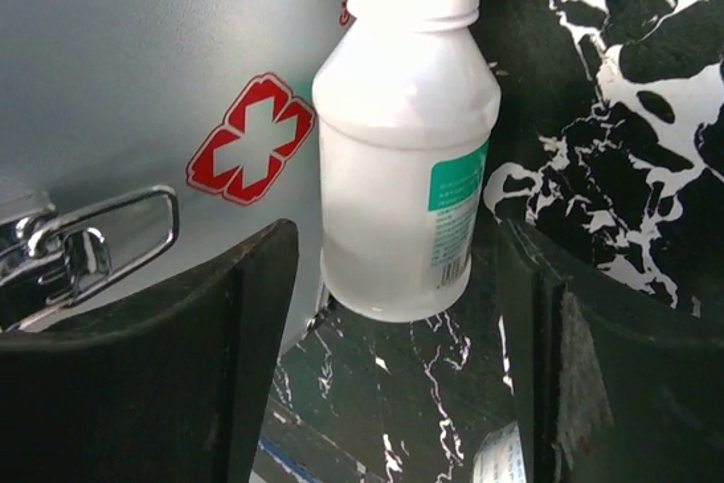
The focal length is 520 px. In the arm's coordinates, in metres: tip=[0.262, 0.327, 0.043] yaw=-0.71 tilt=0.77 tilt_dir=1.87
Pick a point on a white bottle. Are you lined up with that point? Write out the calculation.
White bottle: pixel (407, 91)
Spot straight below the gripper: (396, 228)
Offset right in the picture ≈ 0.012 m
Offset up in the picture ≈ 0.047 m
Picture right, in the arm's axes = (cos(yaw), sin(yaw)) = (cos(-0.71), sin(-0.71)) = (0.758, -0.652)
Picture up, in the arm's axes = (-sin(yaw), cos(yaw)) = (0.652, 0.758)
Move = offset right × picture right + offset up × picture up = 0.012 × (0.758, -0.652) + 0.047 × (0.652, 0.758) = (0.040, 0.028) m
New position = tip + move = (0.262, 0.327) + (0.040, 0.028) = (0.302, 0.355) m
Distance to move = √(0.040² + 0.028²) = 0.049 m
Lined up (within 0.02 m)? 0.049 ≥ 0.02, so no
